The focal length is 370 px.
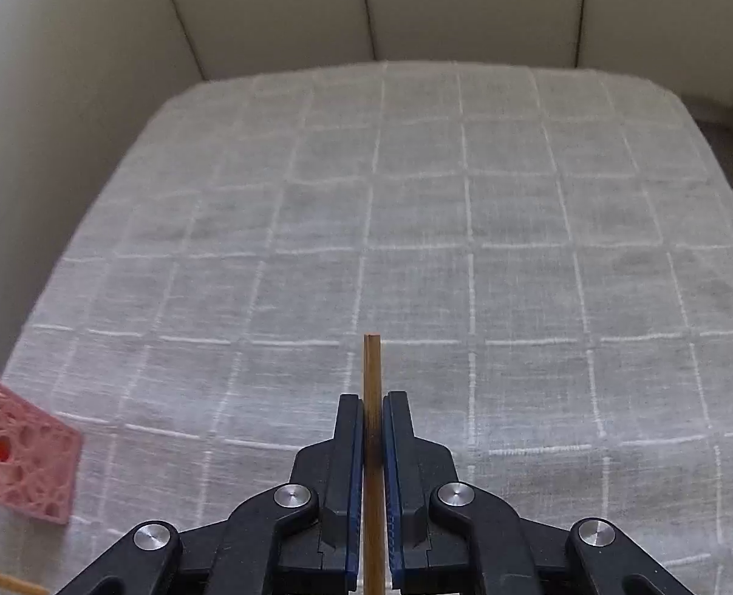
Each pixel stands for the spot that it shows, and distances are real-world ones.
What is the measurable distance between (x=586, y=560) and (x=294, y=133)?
374mm

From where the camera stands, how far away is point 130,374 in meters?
0.245

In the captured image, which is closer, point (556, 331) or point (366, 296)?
point (556, 331)

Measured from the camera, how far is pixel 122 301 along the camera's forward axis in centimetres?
27.9

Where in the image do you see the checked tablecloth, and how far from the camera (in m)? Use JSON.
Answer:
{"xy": [492, 215], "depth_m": 0.280}

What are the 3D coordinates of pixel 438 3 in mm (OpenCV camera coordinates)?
(134, -541, 633)

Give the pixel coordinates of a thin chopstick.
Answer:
[371, 361]

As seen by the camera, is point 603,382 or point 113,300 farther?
point 113,300

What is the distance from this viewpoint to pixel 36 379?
248mm

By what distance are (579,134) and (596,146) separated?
20mm

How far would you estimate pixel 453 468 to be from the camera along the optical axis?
3.49 inches

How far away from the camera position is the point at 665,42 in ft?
1.885

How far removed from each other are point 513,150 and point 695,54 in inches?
28.83

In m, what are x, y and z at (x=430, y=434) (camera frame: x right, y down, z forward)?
(0.033, 0.071, 0.208)

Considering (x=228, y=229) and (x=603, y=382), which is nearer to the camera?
(x=603, y=382)

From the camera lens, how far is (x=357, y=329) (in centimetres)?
24.7

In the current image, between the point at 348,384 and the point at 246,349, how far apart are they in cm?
6.7

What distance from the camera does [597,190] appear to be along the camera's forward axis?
0.281 metres

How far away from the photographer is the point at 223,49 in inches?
29.68
